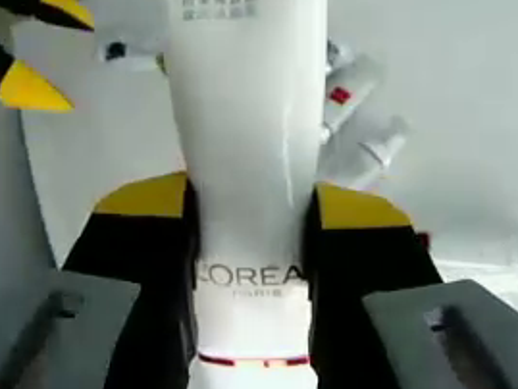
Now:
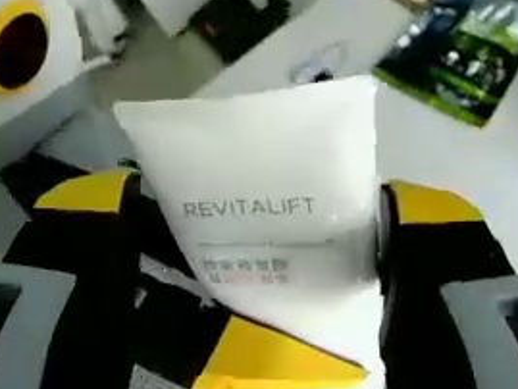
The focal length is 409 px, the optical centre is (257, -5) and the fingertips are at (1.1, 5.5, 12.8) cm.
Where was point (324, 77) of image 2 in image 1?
[119, 51]
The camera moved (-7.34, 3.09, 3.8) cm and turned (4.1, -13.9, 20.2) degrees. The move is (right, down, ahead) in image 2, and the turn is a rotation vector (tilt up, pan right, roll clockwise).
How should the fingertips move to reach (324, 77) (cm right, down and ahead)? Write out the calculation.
Match in image 1: (119, 51)
Lens distortion: too large to triangulate
Estimated depth: about 35.6 cm
Right of the camera: about 5.9 cm
Down from the camera: about 7.4 cm
Offset = (right, down, depth) - fingertips = (5.9, 7.4, 35.6) - (1.1, 5.5, 12.8) = (4.8, 1.9, 22.8) cm
Between the fingers? no
